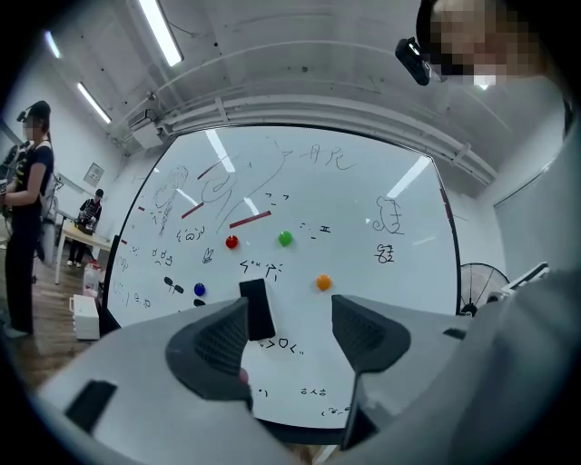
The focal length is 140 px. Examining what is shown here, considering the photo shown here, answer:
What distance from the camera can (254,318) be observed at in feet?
0.727

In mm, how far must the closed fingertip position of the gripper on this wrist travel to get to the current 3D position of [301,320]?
181

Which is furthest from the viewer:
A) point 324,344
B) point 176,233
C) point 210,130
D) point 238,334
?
point 210,130

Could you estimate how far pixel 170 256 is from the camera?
30.4cm

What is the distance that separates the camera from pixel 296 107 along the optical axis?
3.989ft

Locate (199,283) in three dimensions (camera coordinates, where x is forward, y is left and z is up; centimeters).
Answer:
(27.2, 21.4, -12.1)

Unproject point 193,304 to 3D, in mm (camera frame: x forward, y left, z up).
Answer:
(261, 231, -173)

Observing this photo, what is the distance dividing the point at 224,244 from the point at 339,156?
409 millimetres

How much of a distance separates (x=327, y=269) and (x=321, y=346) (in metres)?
0.159

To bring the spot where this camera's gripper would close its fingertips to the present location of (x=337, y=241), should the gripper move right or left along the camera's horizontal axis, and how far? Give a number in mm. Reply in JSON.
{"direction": "right", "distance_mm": 93}

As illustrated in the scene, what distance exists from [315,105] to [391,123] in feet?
2.743

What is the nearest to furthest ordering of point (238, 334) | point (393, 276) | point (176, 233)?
point (238, 334)
point (393, 276)
point (176, 233)

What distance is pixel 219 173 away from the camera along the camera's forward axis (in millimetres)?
383

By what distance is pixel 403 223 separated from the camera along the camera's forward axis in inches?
11.59

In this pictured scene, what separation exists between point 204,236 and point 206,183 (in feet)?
0.580

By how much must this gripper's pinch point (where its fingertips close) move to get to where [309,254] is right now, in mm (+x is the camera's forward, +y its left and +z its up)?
(176, -29, 4)

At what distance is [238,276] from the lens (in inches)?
10.99

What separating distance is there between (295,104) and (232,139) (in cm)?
131.7

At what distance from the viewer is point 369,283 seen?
25.6 cm

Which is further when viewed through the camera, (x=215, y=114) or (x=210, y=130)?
(x=215, y=114)

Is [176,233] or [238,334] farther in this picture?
[176,233]

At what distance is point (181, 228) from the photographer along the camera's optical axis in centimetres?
33.0

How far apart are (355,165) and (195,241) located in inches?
19.40

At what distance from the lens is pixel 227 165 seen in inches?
15.43

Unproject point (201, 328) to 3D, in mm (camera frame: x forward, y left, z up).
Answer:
(44, 37, -40)

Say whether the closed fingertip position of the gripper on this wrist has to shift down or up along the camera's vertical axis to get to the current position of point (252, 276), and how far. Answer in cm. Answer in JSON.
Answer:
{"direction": "down", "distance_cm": 4.2}

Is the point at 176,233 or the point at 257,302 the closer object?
the point at 257,302
